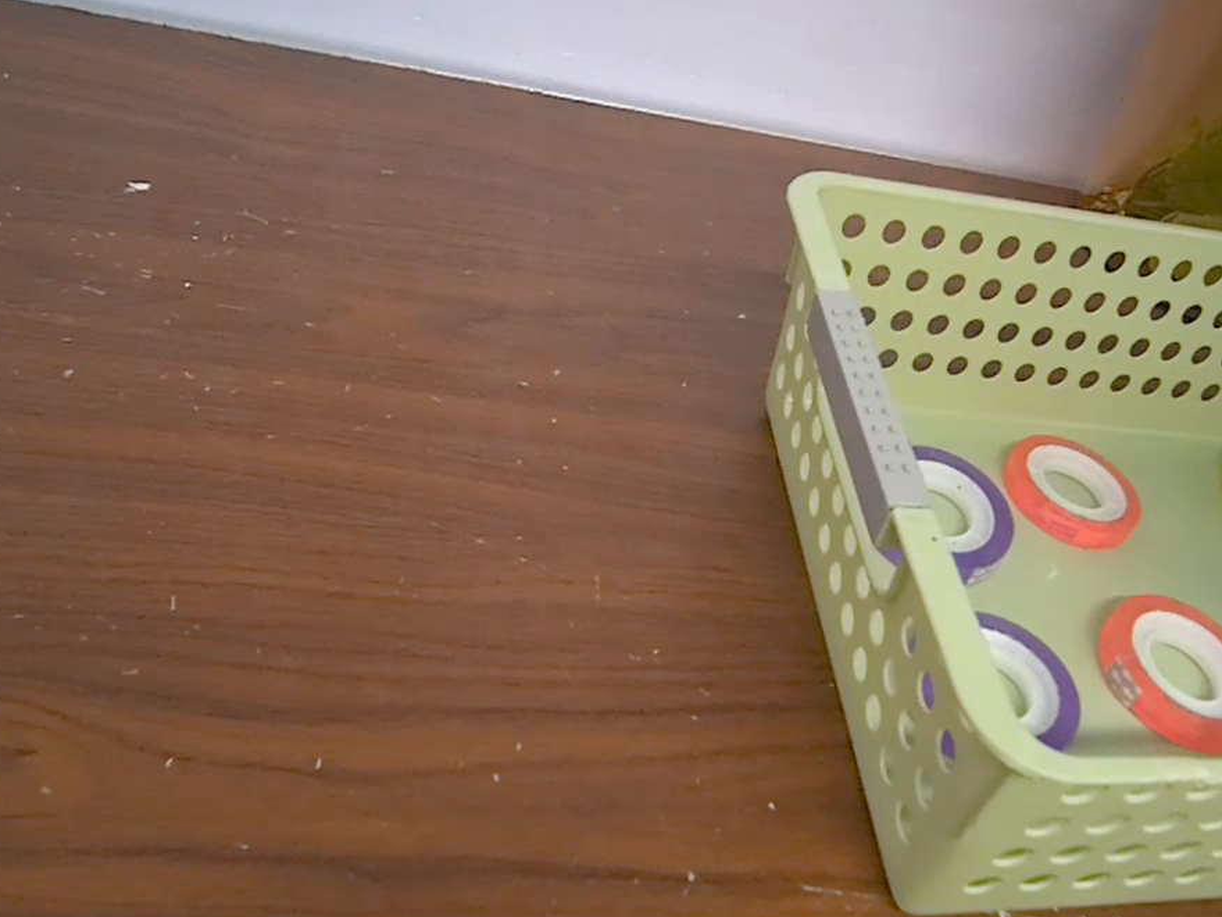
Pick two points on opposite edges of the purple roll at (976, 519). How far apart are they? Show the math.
Actual size ≈ 4.5 cm
Opposite edges: (954, 456), (994, 569)
Apparent size = √((994 − 954)² + (569 − 456)²) = 120 px
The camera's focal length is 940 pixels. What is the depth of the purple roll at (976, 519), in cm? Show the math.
Depth = focal length × actual size ÷ apparent size = 940 × 4.5 ÷ 120 = 35.2 cm
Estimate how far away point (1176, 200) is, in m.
0.50
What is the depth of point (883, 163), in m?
0.56
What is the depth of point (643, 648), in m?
0.28
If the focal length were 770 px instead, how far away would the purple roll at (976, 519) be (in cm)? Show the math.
Depth = focal length × actual size ÷ apparent size = 770 × 4.5 ÷ 120 = 28.9 cm
